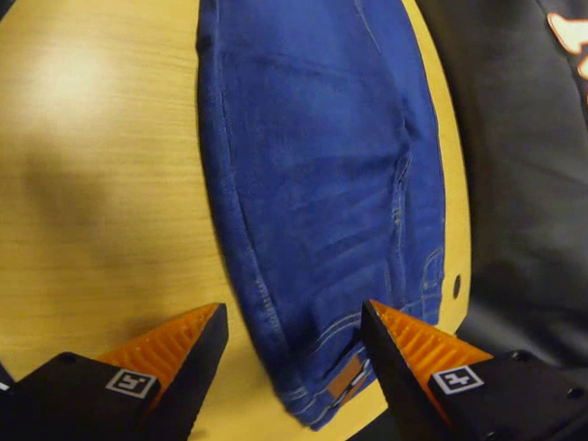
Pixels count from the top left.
Give the depth of pixel x=413, y=219 relative to the camera. No need to be exact. Reply in plain English. Answer: Approximately 29 centimetres.
how far away is pixel x=406, y=267 from the camera in this shot
No need to be exact. Reply in plain English. Answer: I'd estimate 28 centimetres.
Could you figure out which of pixel x=458, y=87 and pixel x=450, y=277 is farther away? Reply in plain English. Answer: Pixel x=458, y=87 is further.
